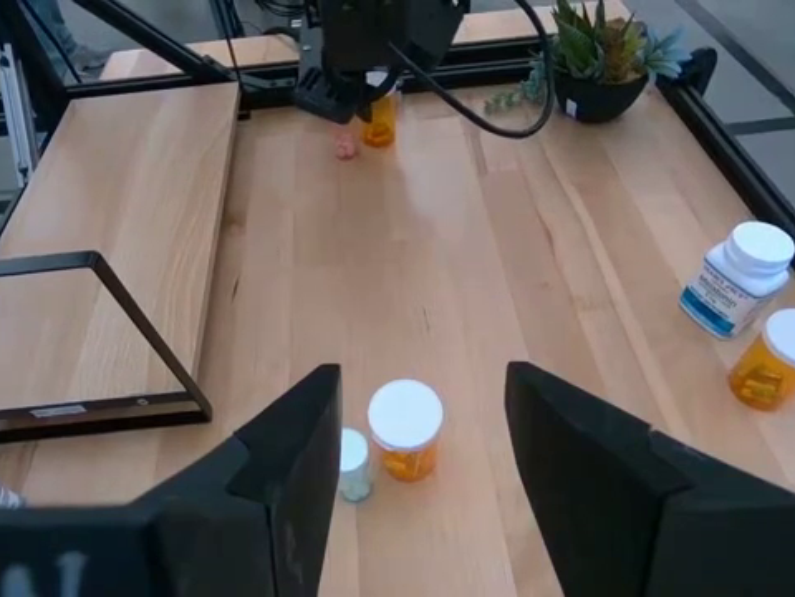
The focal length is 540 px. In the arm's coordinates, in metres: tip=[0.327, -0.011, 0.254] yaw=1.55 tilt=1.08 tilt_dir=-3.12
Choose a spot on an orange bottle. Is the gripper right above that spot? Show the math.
Orange bottle: at (406, 427)
Going straight down, the gripper lands: below the image
Gap right in the image ≈ -0.012 m
Gap up in the image ≈ 0.094 m
Image right, in the arm's axes = (cos(yaw), sin(yaw)) = (cos(1.55), sin(1.55)) = (0.021, 1.000)
Image up, in the arm's axes = (-sin(yaw), cos(yaw)) = (-1.000, 0.021)
Move = gap right × image right + gap up × image up = -0.012 × (0.021, 1.000) + 0.094 × (-1.000, 0.021) = (-0.094, -0.010) m
Goal = tip + move = (0.327, -0.011) + (-0.094, -0.010) = (0.233, -0.021) m
Distance to move = √((-0.094)² + (-0.010)²) = 0.095 m
Lined up (within 0.02 m)? 0.095 ≥ 0.02, so no
